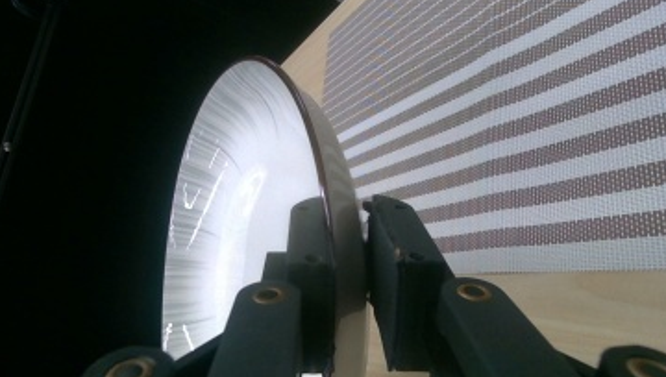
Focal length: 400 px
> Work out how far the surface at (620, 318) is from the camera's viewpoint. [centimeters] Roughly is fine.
I'd estimate 19 cm.
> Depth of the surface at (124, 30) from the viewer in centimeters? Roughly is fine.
The surface at (124, 30) sits about 133 cm away.
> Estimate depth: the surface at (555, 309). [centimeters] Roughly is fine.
Somewhere near 21 cm.
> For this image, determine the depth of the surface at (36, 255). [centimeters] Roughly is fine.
104 cm, roughly.
